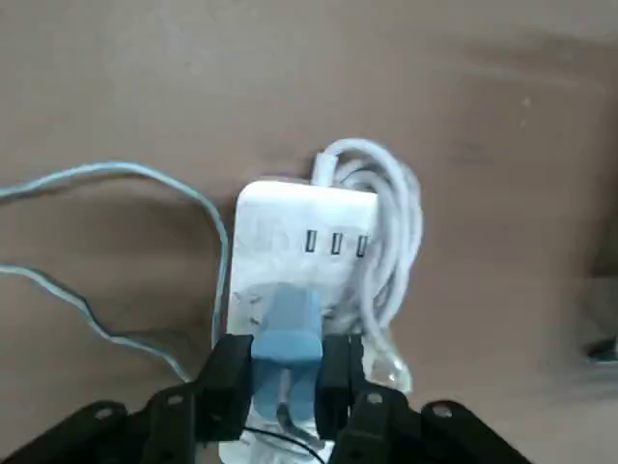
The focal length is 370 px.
How far away from the viewer does the spot at pixel column 169, row 281 sit in centimetres?
Approximately 21.1 centimeters.

What depth would a depth sensor at the camera report for the spot at pixel column 200, row 209 in centimetres?
The depth is 20.6 centimeters.

I need to know: is the spot at pixel column 382, row 80 over 30 centimeters from the camera? Return a boolean.
False

What's the z-distance of the spot at pixel column 225, row 269 from the camera in centimetres?
About 21.7 centimeters.

the depth at the spot at pixel column 269, row 206 in centimetres?
Roughly 18.7 centimeters from the viewpoint.

Estimate the distance from the camera to the spot at pixel column 350, row 110. [centimetres]
The spot at pixel column 350, row 110 sits about 21.5 centimeters away.

what's the real distance the spot at pixel column 269, row 206 to the spot at pixel column 350, row 110
[centimetres]
Somewhere around 7.7 centimeters.

depth from camera for the spot at pixel column 288, row 43
[centimetres]
Somewhere near 19.6 centimeters.

